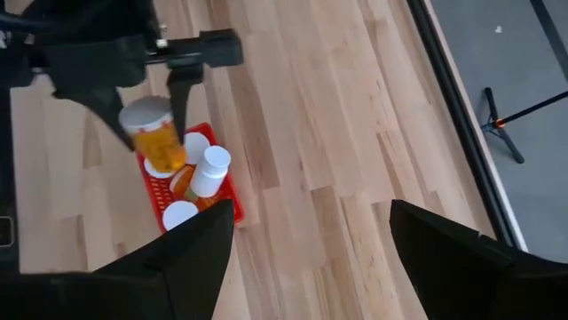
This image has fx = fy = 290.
In camera-relative terms, what left/right, up/down and forward/back movement carries the white cap at x=180, y=212 to the position of the white bottle at x=211, y=169?
Answer: right: 44mm, up: 57mm, back: 10mm
With the gripper fingers opening to 80mm, is the translucent orange pill bottle at x=146, y=119 too wide to fit between them?
Answer: no
Quick check: is the white bottle at x=211, y=169 more than 20mm wide?
Answer: yes
From where the camera sits, is the translucent orange pill bottle at x=146, y=119 farther or closer than the white bottle at x=211, y=169?
Answer: closer
Move the translucent orange pill bottle at x=146, y=119, not the camera: which way, horizontally, gets it centred in the image?
Answer: right
Which vertical direction in the image is the white bottle at x=211, y=169 from the translucent orange pill bottle at x=146, y=119? Answer up or down.
Answer: down
